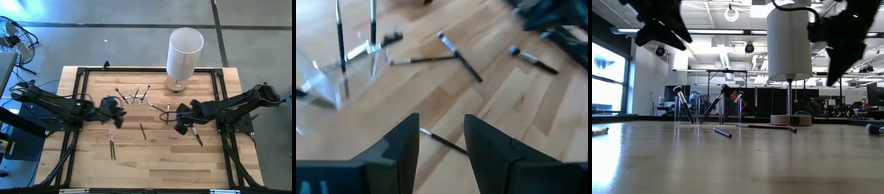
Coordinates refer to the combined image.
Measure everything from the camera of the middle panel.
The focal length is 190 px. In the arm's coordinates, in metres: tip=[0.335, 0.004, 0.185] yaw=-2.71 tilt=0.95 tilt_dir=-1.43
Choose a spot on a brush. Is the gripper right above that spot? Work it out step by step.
Brush: at (444, 141)
Going straight down, the gripper lands at: (384, 171)
Gap right in the image: about 0.087 m
Gap up in the image: about 0.049 m
Image right, in the arm's axes = (cos(yaw), sin(yaw)) = (cos(-2.71), sin(-2.71)) = (-0.908, -0.418)
Image up, in the arm's axes = (-sin(yaw), cos(yaw)) = (0.418, -0.908)
Move = gap right * image right + gap up * image up = 0.087 * (-0.908, -0.418) + 0.049 * (0.418, -0.908) = (-0.059, -0.081) m
Goal = tip + move = (0.335, 0.004) + (-0.059, -0.081) = (0.276, -0.077) m
Length of the move = sqrt((-0.059)^2 + (-0.081)^2) = 0.100 m
Lined up (within 0.02 m)? 0.100 >= 0.02, so no
